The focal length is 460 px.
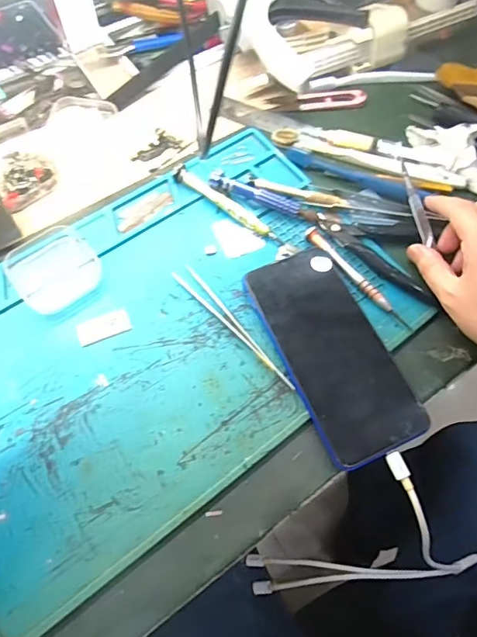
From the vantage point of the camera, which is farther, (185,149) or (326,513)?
(326,513)

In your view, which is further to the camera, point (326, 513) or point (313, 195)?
point (326, 513)

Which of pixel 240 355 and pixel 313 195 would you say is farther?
pixel 313 195

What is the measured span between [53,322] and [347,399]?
23.0 centimetres

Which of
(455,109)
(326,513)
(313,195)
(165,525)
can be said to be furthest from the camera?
(326,513)

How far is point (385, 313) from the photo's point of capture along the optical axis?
14.53 inches

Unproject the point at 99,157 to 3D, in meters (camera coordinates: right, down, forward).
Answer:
(-0.135, -0.158, 0.434)

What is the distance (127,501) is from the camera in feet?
1.020

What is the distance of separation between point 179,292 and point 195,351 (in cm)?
5.2

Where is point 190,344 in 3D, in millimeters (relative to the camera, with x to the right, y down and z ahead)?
(-37, 19, 357)

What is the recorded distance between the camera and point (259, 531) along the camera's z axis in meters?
0.309

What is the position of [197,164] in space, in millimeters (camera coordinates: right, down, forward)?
(-39, -146, 423)

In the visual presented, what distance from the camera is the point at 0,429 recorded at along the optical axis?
12.87 inches

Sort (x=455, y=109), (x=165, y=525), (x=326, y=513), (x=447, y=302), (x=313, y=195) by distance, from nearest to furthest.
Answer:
(x=165, y=525), (x=447, y=302), (x=313, y=195), (x=455, y=109), (x=326, y=513)

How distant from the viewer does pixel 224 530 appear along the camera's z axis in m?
0.310

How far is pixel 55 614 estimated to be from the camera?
0.936 ft

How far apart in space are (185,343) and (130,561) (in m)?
0.148

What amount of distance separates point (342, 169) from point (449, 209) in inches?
4.43

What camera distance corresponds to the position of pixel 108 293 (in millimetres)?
367

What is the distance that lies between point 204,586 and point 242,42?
0.472m

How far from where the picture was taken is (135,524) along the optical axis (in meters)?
0.305

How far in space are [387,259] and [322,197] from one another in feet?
0.257

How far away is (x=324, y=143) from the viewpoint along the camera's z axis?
44.2cm
